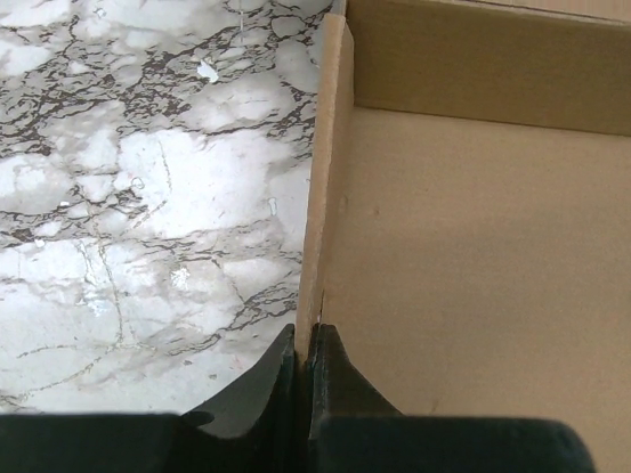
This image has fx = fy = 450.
approach-axis distance from the gripper tips to the box at (500, 200):
0.053 meters.
the box at (500, 200) horizontal side vs hand:
Right.
